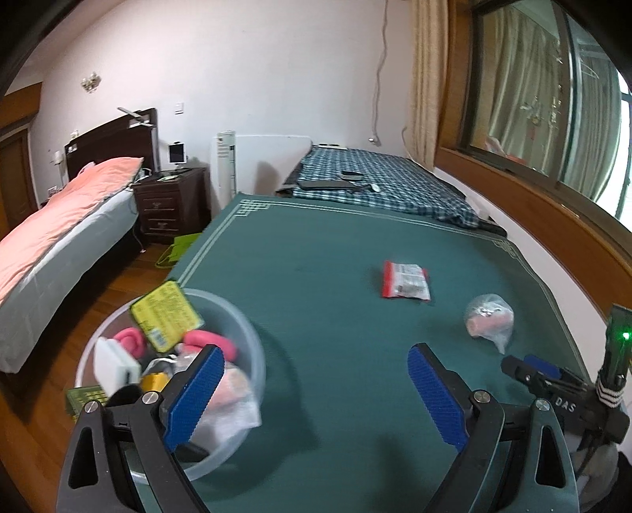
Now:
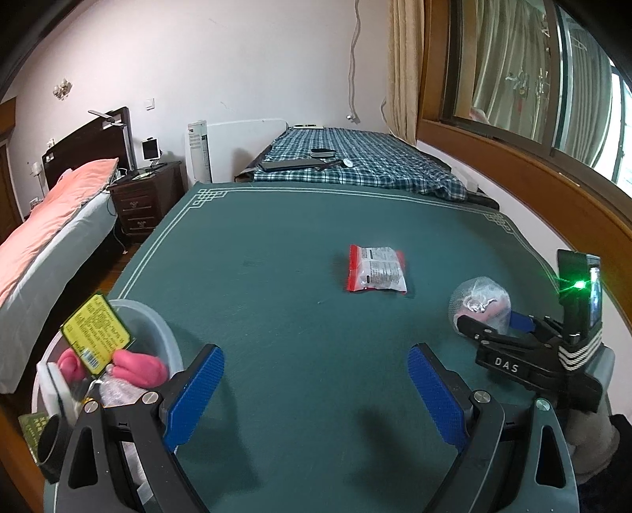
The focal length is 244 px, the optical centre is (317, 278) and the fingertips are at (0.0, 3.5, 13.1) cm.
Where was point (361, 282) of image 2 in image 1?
[394, 291]
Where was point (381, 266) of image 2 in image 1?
[411, 278]
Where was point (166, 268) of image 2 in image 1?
[222, 266]
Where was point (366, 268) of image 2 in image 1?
[399, 280]
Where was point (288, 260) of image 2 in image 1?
[332, 269]
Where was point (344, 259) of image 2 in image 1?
[379, 272]
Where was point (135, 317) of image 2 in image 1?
[204, 304]
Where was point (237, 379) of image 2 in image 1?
[297, 360]
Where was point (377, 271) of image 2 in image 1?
[408, 282]
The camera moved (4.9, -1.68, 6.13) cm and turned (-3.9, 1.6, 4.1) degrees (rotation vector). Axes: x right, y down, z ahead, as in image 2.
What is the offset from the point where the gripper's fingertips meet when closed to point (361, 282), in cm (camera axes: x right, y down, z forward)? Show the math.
Same point in image 1: (394, 291)
Lens distortion: too large to triangulate
Depth ≈ 26.8 cm
Right of the camera ≈ 5.0 cm
Down from the camera ≈ 0.5 cm
Offset = (right, down, depth) - fingertips = (5.0, 0.5, 26.8) - (0.0, 3.5, 13.1) = (5.0, -3.0, 13.7) cm
Between the fingers? no
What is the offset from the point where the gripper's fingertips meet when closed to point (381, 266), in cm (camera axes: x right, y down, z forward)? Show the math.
Same point in image 1: (411, 278)
Lens distortion: too large to triangulate
Depth ≈ 26.5 cm
Right of the camera ≈ 7.2 cm
Down from the camera ≈ -1.3 cm
Offset = (right, down, depth) - fingertips = (7.2, -1.3, 26.5) - (0.0, 3.5, 13.1) = (7.2, -4.8, 13.4) cm
Between the fingers? no
